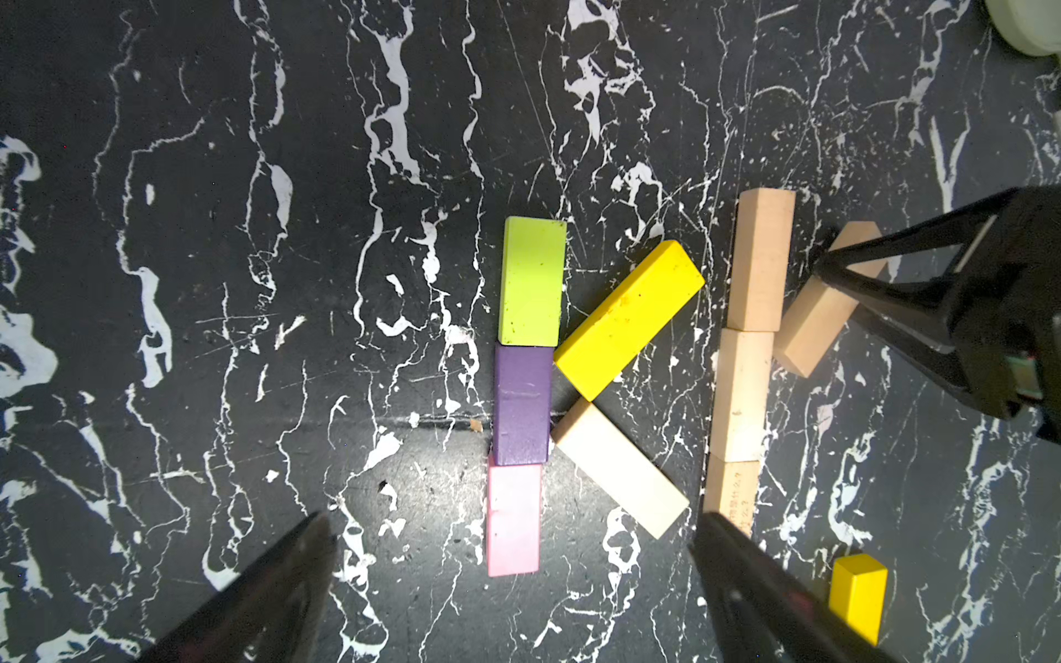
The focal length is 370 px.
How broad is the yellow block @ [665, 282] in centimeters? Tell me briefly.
The width of the yellow block @ [665, 282] is 3.3 cm.
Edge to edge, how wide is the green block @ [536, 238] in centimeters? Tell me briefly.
For the green block @ [536, 238], the width is 3.1 cm.
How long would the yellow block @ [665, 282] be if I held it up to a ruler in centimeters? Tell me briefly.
The overall length of the yellow block @ [665, 282] works out to 9.0 cm.
